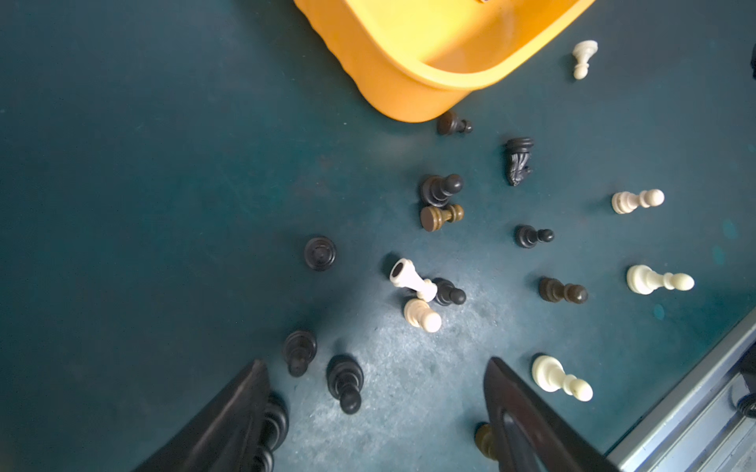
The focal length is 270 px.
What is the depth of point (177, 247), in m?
0.145
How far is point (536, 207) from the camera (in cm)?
19.5
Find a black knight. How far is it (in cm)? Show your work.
Pixel: (519, 161)
Edges: (518, 138), (520, 181)
Size in the image = sqrt((520 - 518)^2 + (181 - 138)^2) = 43 px
Real size: about 2.8 cm
Depth = focal length * real size / size in the image = 270 * 2.8 / 43 = 17.6 cm
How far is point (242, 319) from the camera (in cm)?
14.8
